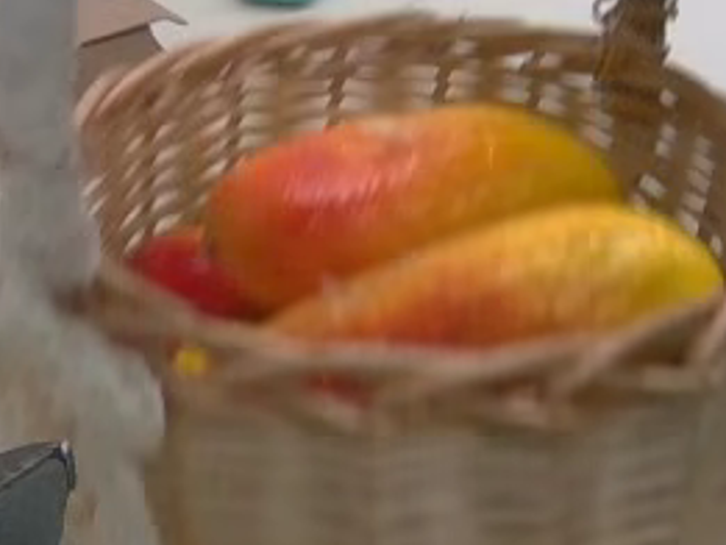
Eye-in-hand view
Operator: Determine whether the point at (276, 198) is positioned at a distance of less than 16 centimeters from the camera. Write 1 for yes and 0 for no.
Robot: 0
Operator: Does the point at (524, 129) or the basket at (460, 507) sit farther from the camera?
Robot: The point at (524, 129)
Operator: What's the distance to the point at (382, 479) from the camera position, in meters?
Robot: 0.188 meters
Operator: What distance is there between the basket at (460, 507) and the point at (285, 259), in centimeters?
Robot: 9.4 centimeters
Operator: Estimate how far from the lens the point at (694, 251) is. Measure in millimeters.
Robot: 258 millimeters
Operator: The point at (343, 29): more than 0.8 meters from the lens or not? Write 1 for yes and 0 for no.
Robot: 0
